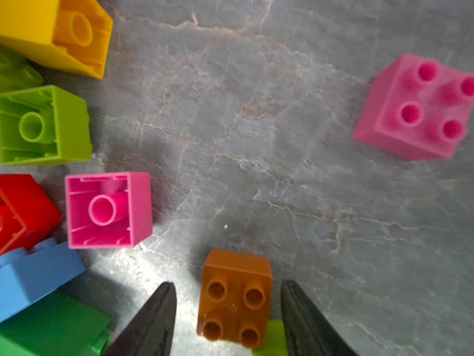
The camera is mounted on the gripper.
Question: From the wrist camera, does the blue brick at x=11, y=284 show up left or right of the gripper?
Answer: From what I can see, left.

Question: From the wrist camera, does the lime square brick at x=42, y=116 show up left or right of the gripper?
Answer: From what I can see, left.

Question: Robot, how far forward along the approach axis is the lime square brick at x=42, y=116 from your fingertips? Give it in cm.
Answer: About 3.3 cm along the axis.

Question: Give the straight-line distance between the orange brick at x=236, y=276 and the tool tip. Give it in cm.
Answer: About 1.3 cm.

